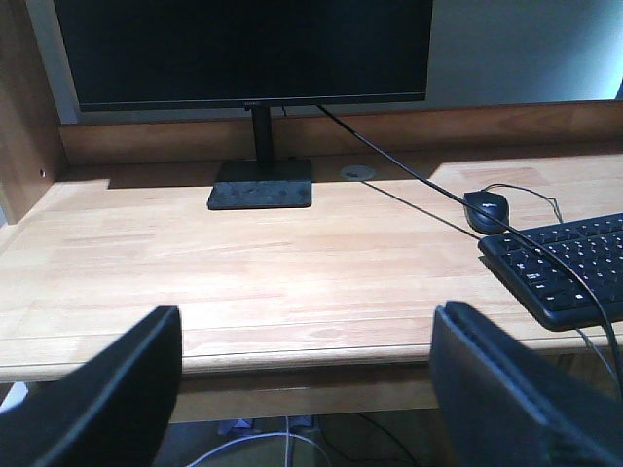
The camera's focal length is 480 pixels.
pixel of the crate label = No crate label visible.
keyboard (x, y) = (548, 289)
